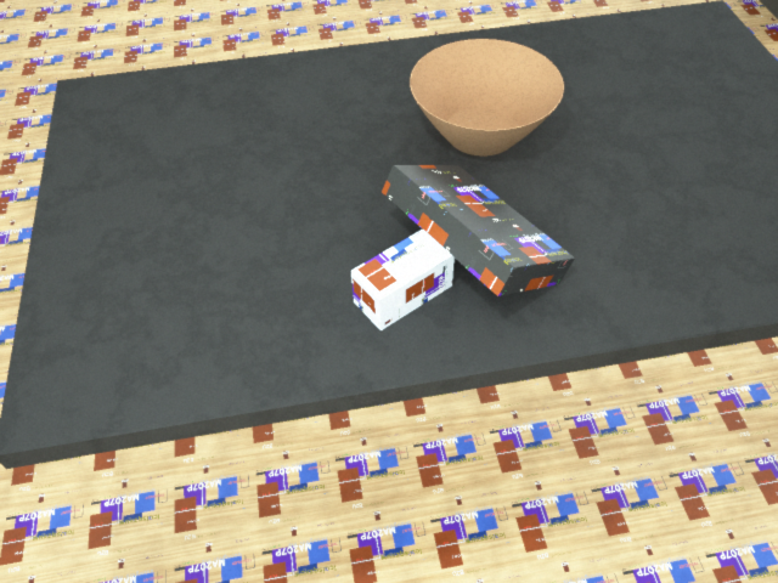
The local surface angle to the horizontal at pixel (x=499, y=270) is 61 degrees.
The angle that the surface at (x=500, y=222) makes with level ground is 29 degrees.
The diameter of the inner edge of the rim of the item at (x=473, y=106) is 175 millimeters.
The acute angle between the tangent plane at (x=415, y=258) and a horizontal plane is 0 degrees.
